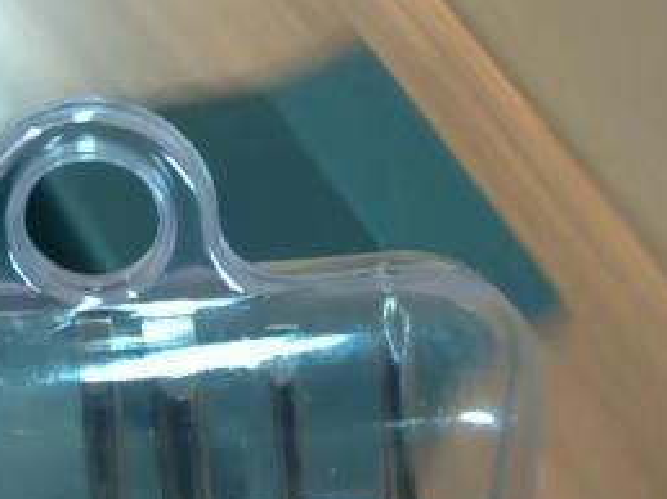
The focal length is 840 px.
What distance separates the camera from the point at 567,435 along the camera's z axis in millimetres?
478

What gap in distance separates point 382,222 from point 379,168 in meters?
0.03

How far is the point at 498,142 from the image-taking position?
0.54 metres

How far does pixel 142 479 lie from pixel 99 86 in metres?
0.40

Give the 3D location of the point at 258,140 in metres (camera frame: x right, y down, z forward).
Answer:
(-0.043, -0.061, 0.471)

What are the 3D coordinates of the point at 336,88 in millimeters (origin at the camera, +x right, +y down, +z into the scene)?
(-1, -95, 506)

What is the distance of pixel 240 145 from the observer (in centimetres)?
46.5

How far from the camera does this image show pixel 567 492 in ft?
1.52

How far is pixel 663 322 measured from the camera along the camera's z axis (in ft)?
1.73

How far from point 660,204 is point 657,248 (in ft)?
0.10

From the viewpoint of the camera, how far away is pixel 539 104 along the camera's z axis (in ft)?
1.83

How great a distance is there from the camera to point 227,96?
1.565ft

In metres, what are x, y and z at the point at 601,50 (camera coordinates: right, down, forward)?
(0.143, -0.110, 0.505)

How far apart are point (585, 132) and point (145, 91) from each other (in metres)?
0.26

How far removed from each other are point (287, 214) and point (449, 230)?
9.8 cm

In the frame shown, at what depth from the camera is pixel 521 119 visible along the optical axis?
1.799ft

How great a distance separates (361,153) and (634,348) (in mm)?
186

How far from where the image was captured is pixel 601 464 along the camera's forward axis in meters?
0.48
